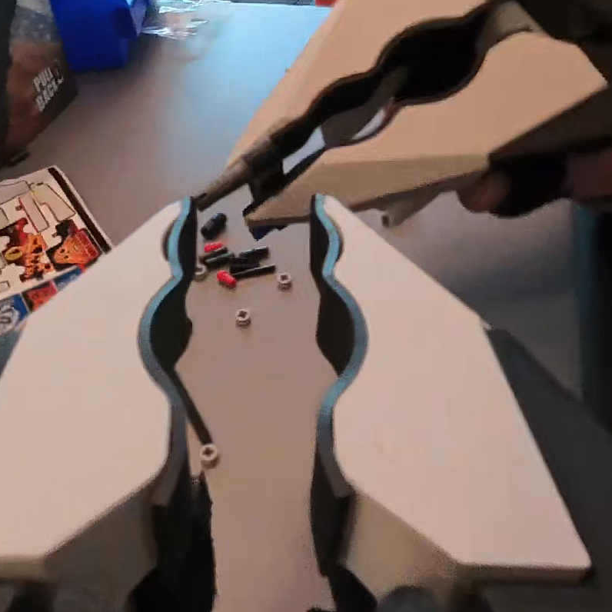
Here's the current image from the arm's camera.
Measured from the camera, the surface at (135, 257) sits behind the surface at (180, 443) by 34 mm.
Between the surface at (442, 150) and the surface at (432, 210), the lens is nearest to the surface at (442, 150).
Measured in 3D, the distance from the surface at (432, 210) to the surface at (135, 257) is 271 mm.
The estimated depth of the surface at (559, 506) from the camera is 73 mm.
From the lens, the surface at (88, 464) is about 72 mm away.
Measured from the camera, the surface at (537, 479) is 75 mm away.
